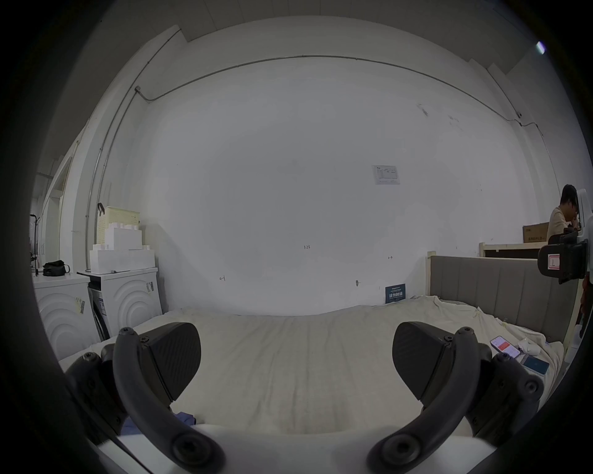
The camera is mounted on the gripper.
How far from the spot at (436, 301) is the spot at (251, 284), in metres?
1.25 m.
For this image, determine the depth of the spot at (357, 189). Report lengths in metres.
1.20 m.
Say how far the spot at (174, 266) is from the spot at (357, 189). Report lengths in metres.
1.60 m.
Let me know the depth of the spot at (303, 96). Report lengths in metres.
1.26 m.
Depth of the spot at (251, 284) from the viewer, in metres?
1.19 m.
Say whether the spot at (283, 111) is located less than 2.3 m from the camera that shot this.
Yes.
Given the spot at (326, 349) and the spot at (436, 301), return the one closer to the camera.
The spot at (326, 349).
